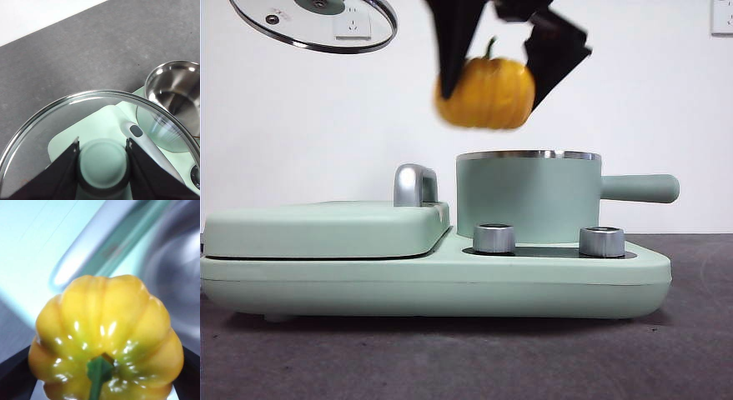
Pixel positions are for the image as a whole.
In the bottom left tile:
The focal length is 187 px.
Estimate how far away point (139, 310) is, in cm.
8.6
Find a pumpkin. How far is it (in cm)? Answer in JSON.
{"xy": [106, 338], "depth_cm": 8.1}
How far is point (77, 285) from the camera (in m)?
0.093
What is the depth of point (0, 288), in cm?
21.8
